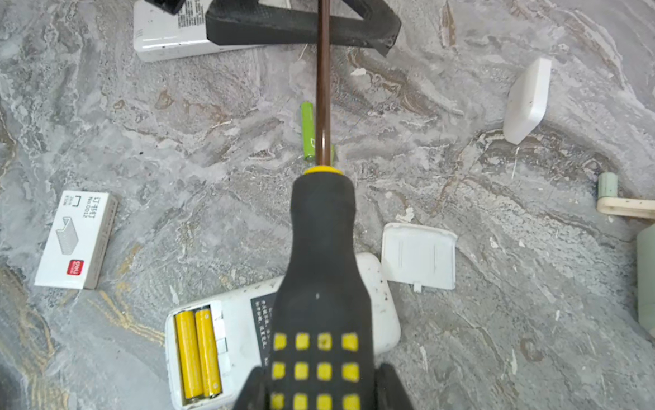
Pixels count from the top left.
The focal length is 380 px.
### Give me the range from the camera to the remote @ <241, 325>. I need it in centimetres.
around 22.1 cm

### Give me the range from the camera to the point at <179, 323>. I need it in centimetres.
around 22.0 cm

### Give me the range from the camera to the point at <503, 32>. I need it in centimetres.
around 32.3 cm

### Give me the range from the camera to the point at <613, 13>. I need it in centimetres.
around 33.7 cm

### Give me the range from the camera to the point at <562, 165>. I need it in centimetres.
around 28.3 cm

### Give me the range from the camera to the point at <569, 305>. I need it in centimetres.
around 25.2 cm

